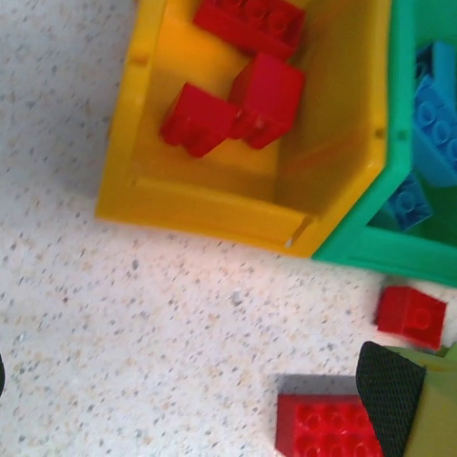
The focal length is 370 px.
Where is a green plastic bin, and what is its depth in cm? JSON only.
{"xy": [438, 251], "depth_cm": 21.3}
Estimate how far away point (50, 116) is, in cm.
20.5
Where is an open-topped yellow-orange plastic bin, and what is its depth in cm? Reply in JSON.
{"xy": [280, 197], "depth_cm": 23.0}
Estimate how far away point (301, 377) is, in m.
0.227
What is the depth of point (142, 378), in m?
0.200
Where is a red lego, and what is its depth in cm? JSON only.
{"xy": [408, 313], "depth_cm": 22.9}
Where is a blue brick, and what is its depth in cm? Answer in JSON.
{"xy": [447, 147], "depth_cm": 22.4}
